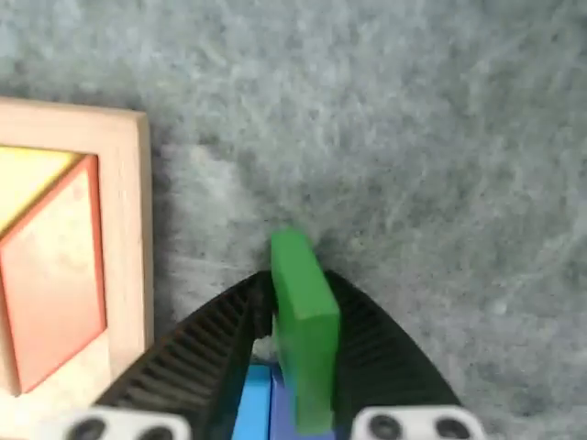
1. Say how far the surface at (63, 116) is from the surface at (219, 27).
4.1 centimetres.
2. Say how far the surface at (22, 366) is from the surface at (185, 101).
8.8 centimetres.
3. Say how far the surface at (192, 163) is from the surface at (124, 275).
3.4 centimetres.
